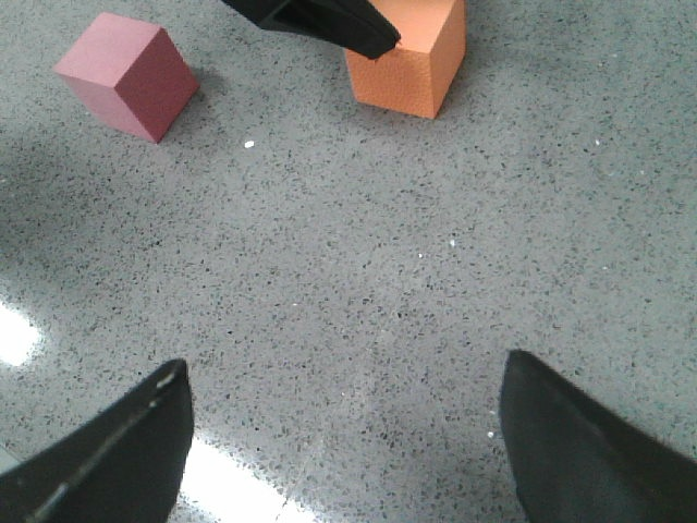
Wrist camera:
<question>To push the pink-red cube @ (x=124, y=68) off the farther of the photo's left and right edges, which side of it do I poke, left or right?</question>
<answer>left</answer>
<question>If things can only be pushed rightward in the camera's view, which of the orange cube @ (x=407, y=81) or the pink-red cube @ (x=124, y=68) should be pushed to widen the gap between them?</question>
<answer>the orange cube</answer>
